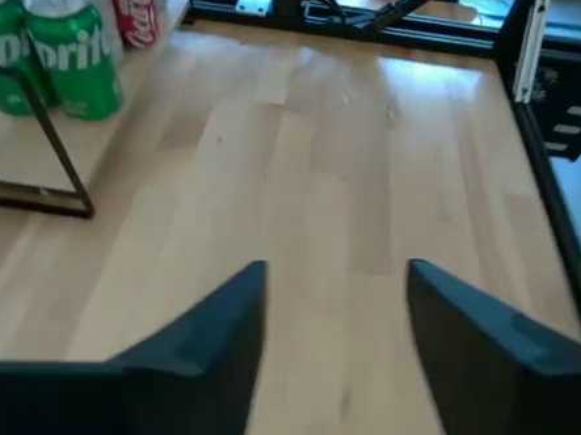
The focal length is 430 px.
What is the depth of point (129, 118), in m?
0.541
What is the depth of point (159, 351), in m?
0.061
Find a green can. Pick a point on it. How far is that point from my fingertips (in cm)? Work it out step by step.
Where the fingertips would meet: pixel (333, 278), depth ≈ 11.0 cm
Green can: pixel (63, 17), depth ≈ 37.6 cm
Forward = object depth - fingertip depth = 37.6 - 11.0 = 26.6 cm
Right of the fingertips ≈ -21.6 cm
Down from the fingertips ≈ -18.6 cm
Straight-line distance = sqrt(forward^2 + right^2 + down^2) = sqrt(26.6^2 + (-21.6)^2 + (-18.6)^2) = 39.0 cm
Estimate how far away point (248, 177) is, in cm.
49.7
